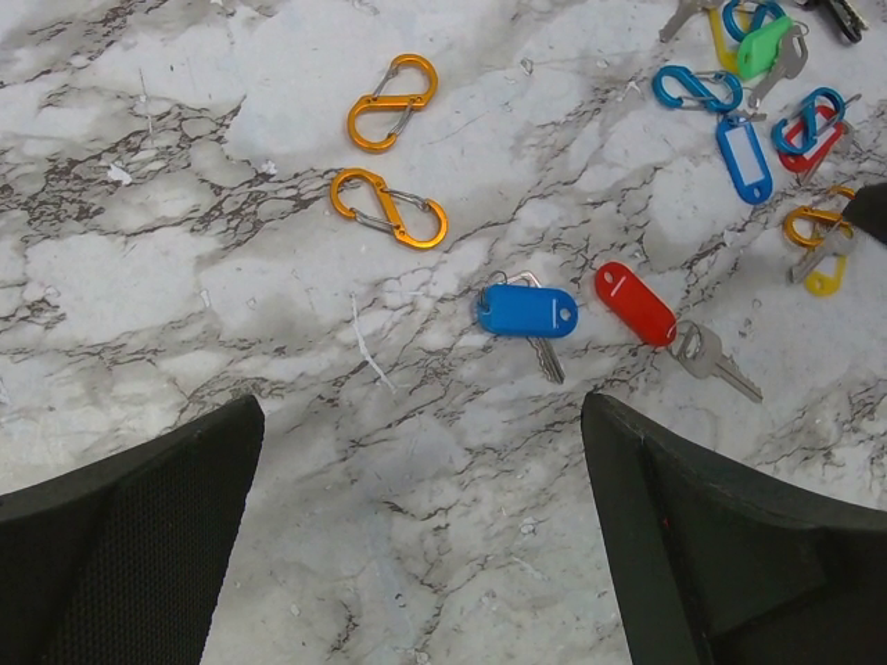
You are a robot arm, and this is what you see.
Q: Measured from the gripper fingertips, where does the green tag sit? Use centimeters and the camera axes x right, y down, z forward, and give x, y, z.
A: (17.1, -17.2, 13.5)
